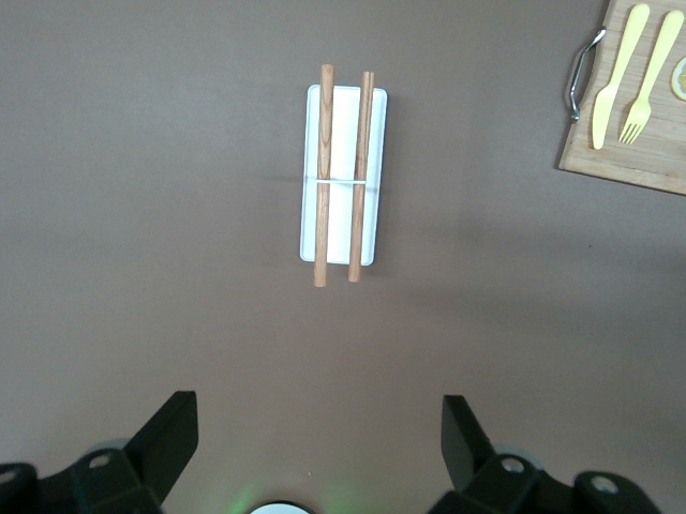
Looking at this photo, what's the depth of point (212, 351)?
649 mm

Camera-wise, point (303, 18) or point (153, 474), which is closer?
point (153, 474)

What distance is point (391, 192) from the camera at?
586 mm

